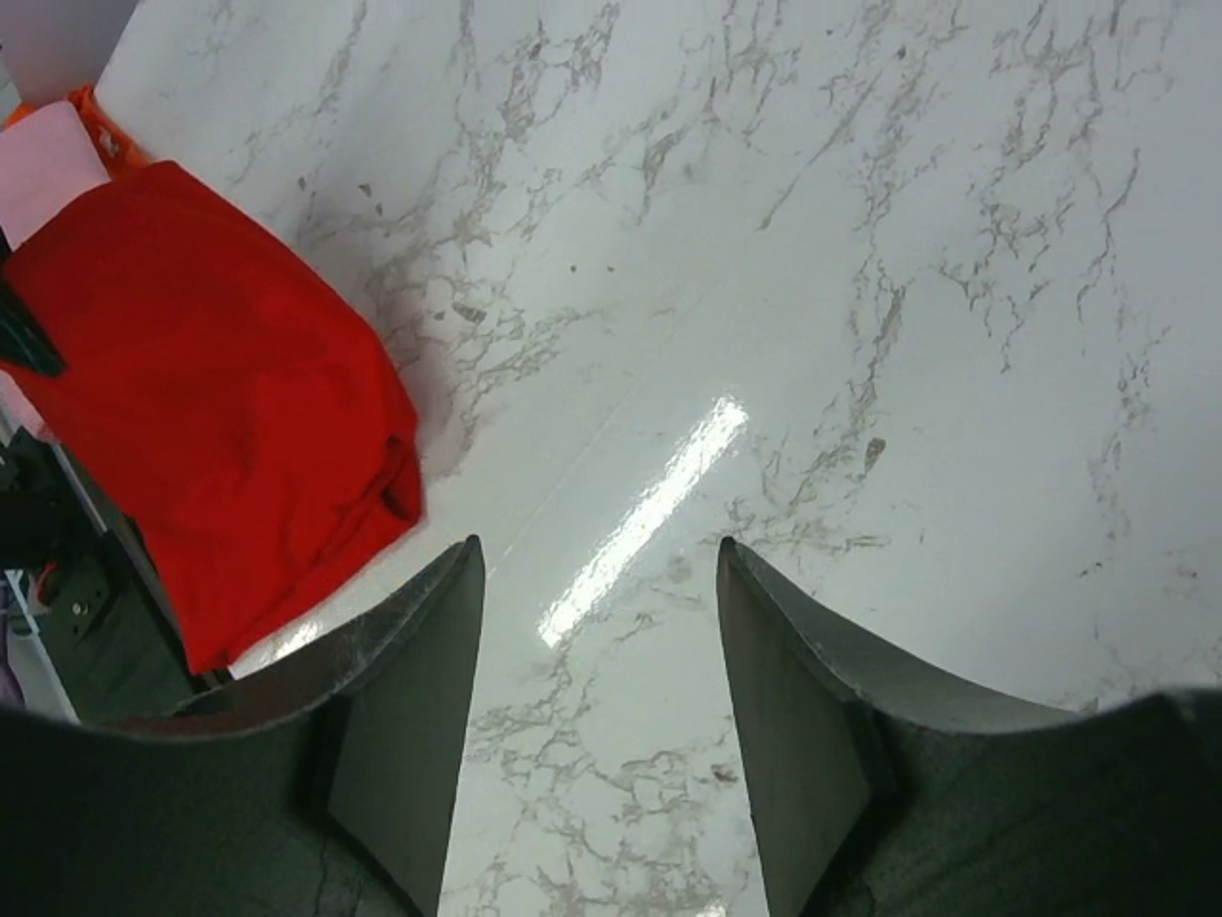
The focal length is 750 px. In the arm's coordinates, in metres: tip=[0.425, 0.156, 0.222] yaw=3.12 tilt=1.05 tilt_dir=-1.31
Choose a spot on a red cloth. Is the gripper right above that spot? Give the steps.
Red cloth: pixel (226, 400)
Spot straight below the gripper: (801, 557)
Error right in the image ~ -0.298 m
Error up in the image ~ 0.087 m
Image right, in the arm's axes = (cos(yaw), sin(yaw)) = (cos(3.12), sin(3.12)) = (-1.000, 0.022)
Image up, in the arm's axes = (-sin(yaw), cos(yaw)) = (-0.022, -1.000)
Move = error right * image right + error up * image up = -0.298 * (-1.000, 0.022) + 0.087 * (-0.022, -1.000) = (0.296, -0.094) m
New position = tip + move = (0.425, 0.156) + (0.296, -0.094) = (0.721, 0.062) m
Distance to move = sqrt(0.296**2 + (-0.094)**2) = 0.311 m
Lined up (within 0.02 m)? 0.311 >= 0.02, so no
